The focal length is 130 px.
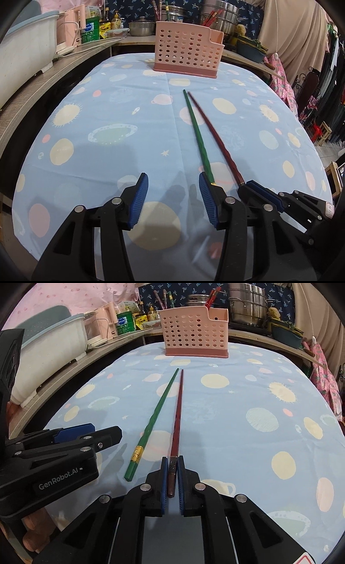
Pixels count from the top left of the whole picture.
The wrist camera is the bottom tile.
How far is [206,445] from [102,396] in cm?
23.1

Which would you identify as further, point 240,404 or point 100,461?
point 240,404

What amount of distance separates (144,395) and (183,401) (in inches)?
2.81

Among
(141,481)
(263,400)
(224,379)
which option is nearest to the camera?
(141,481)

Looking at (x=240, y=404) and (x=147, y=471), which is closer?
(x=147, y=471)

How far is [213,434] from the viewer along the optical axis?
0.481 feet

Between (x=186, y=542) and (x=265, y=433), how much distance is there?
14.4 centimetres

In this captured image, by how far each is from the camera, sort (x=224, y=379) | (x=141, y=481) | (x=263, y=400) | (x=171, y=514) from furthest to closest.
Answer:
(x=224, y=379) > (x=263, y=400) > (x=141, y=481) > (x=171, y=514)

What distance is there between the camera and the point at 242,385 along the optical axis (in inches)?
8.05

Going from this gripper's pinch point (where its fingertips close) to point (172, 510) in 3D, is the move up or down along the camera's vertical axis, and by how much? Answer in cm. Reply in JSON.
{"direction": "down", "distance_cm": 3.4}

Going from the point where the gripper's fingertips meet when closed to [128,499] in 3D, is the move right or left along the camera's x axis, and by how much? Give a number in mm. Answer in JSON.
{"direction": "left", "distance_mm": 26}

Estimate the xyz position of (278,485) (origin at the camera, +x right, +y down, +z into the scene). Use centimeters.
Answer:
(10.4, 5.6, 9.2)

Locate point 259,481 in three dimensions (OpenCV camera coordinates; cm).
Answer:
(8.3, 5.1, 10.1)

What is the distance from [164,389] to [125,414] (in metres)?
0.079

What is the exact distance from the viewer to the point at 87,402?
0.242 meters

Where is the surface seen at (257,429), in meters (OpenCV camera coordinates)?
(0.104, 0.002, 0.141)

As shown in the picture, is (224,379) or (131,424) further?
(224,379)

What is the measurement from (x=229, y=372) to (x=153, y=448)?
0.217 m

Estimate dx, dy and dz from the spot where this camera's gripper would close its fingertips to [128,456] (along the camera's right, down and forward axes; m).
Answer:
(-0.052, -0.005, 0.013)

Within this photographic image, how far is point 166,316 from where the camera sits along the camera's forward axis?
0.267m

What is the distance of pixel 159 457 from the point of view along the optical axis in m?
0.137

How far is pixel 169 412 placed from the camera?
0.181 metres

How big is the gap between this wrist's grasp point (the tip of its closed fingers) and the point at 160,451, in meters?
0.022

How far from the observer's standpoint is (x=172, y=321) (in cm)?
27.3

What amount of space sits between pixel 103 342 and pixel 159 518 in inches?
28.17

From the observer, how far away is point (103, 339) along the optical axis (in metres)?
0.531

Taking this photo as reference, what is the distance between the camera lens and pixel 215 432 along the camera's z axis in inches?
5.84
